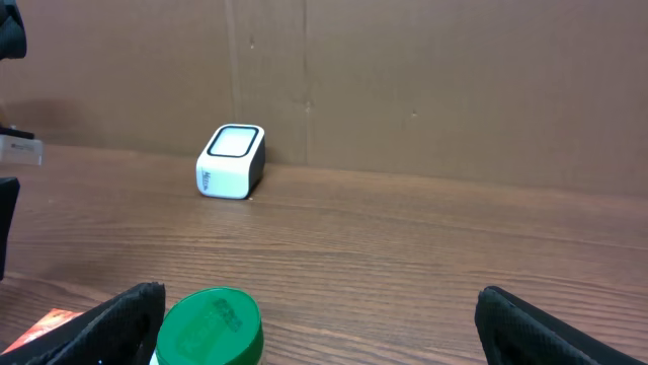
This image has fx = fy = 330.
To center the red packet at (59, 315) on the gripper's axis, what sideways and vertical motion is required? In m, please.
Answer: 0.228 meters to the left; 0.152 meters down
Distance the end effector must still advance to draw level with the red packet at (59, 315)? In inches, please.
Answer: ~5.3 inches
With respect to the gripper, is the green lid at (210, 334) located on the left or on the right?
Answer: left
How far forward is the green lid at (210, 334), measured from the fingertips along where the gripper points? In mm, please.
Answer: ~74 millimeters
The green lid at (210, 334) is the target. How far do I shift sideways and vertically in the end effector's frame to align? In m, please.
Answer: 0.070 meters to the left; 0.100 meters down
